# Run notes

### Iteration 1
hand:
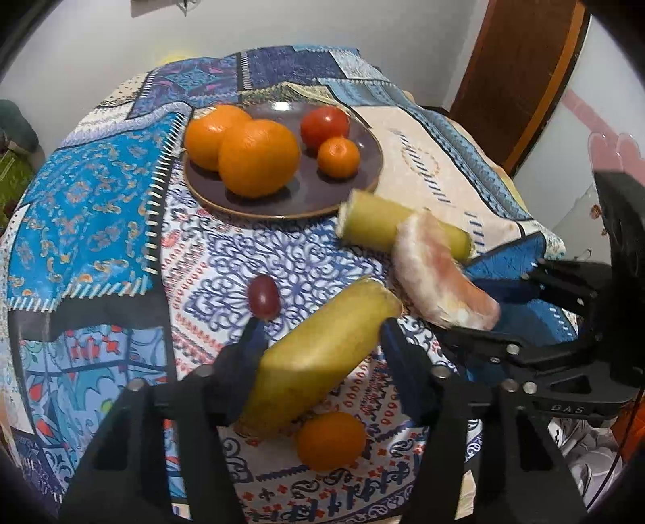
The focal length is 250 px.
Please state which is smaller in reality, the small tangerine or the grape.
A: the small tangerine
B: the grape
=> B
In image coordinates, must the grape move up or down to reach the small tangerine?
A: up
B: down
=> A
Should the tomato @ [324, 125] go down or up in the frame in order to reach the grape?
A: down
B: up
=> A

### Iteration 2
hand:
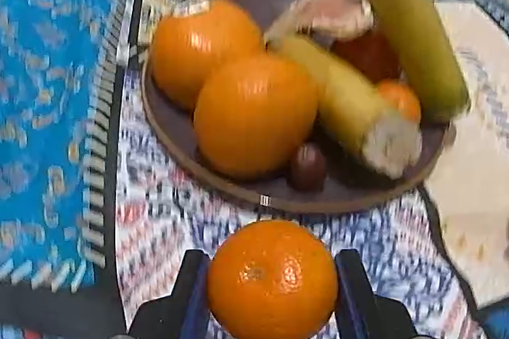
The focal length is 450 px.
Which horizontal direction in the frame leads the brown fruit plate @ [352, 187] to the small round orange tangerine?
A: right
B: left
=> B
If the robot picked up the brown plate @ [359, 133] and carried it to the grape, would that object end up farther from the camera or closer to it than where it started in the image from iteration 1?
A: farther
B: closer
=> B

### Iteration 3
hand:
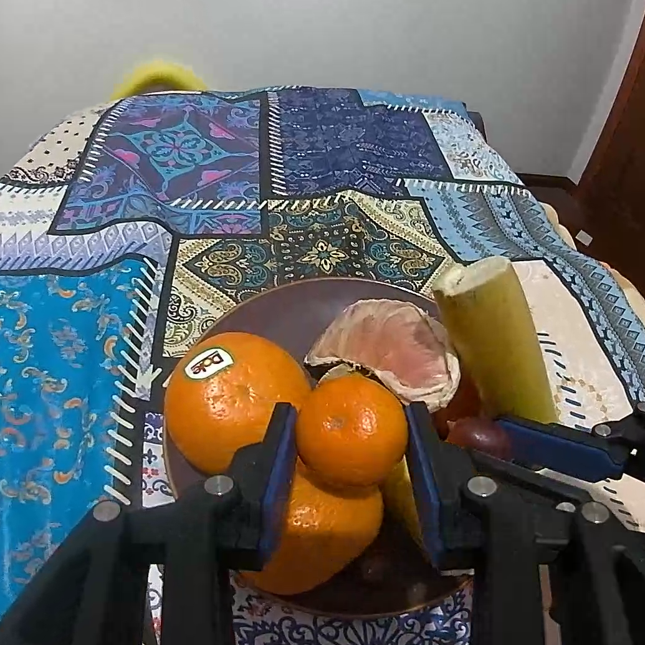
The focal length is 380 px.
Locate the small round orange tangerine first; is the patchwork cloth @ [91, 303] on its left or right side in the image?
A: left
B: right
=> A
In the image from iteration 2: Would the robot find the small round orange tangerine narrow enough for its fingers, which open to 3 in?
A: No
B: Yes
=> B
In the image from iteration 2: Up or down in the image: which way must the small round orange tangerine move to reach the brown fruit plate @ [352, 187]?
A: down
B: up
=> B
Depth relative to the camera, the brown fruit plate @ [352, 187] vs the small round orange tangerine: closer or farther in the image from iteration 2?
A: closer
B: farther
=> B
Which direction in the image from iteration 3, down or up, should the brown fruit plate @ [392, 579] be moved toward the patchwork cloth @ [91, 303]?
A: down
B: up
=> B
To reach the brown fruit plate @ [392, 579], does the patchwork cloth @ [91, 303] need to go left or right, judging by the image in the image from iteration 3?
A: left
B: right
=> B
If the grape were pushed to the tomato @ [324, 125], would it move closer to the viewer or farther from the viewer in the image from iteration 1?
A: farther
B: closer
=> A
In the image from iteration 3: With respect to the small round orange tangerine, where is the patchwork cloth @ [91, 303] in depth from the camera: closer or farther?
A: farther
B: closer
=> A
